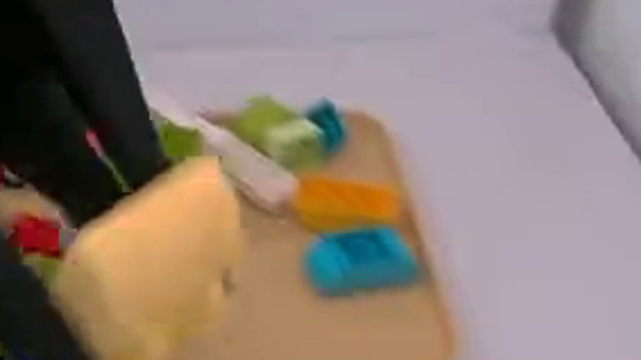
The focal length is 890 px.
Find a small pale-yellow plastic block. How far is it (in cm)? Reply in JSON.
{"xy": [143, 277], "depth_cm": 16.3}
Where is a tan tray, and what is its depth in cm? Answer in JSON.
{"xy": [291, 340], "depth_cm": 50.4}
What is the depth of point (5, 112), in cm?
22.2
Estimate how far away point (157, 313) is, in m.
0.167
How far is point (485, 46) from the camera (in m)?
0.759
